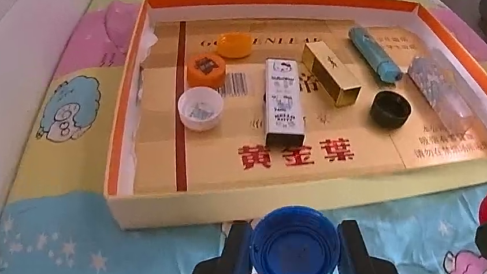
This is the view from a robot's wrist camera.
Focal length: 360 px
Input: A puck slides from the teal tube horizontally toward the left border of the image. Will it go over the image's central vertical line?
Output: yes
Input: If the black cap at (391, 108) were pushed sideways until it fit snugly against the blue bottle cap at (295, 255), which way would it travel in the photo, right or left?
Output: left
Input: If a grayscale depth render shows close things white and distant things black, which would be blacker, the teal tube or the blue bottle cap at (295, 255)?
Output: the teal tube
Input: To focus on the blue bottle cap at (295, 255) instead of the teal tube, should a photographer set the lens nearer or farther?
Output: nearer
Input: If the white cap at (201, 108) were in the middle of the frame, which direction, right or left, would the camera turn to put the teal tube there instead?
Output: right
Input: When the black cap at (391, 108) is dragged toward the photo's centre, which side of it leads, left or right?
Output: left
